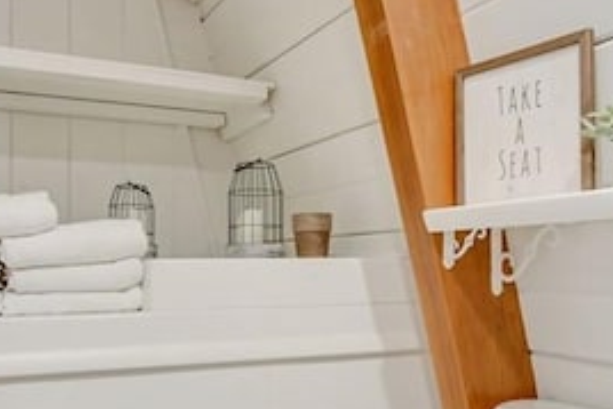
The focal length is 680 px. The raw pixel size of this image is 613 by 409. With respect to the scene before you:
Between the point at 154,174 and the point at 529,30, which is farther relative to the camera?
the point at 154,174

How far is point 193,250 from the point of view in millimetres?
1942

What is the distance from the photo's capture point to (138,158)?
1896 millimetres

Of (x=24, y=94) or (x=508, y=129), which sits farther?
(x=24, y=94)

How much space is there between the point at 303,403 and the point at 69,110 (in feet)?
3.29

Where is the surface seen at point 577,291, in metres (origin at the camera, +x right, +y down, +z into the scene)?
(0.43, 0.14, 1.09)

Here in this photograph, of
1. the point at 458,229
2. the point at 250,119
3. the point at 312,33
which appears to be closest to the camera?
the point at 458,229

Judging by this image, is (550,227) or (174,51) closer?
(550,227)

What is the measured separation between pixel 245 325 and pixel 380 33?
1.83 ft

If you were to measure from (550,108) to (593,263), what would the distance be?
25cm

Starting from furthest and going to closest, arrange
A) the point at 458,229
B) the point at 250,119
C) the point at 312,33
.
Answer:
1. the point at 250,119
2. the point at 312,33
3. the point at 458,229

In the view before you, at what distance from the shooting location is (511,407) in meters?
1.15

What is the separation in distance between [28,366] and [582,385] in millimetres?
895

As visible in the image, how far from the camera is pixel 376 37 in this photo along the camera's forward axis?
45.8 inches

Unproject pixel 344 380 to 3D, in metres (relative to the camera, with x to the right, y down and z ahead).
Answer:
(0.07, 0.35, 1.31)

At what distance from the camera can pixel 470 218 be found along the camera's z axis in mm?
1030

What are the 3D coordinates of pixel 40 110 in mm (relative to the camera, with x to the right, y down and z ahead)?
(-681, -235, 1769)

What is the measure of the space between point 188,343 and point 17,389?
28 cm

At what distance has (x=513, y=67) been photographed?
110cm

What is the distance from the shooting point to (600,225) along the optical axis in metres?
1.04

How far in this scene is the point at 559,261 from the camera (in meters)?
1.11

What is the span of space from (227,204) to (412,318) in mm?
783

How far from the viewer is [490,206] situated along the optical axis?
988 mm
